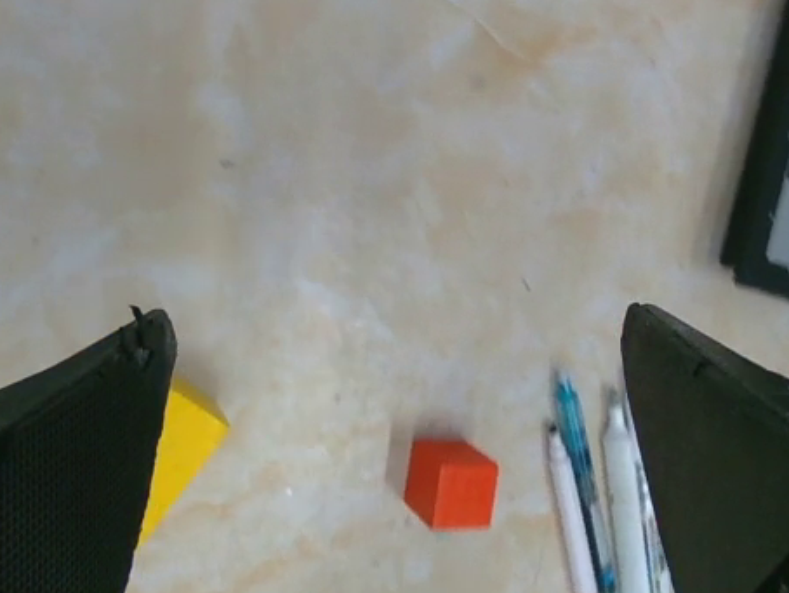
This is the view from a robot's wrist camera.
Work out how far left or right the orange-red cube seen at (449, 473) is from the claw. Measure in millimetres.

right 16 millimetres

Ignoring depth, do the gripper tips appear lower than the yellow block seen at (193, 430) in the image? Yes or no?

no

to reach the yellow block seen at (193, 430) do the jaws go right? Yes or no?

no

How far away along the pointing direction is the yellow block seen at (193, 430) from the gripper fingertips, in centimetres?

approx. 2.0 centimetres

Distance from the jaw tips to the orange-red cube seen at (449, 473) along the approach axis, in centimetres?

approx. 2.5 centimetres

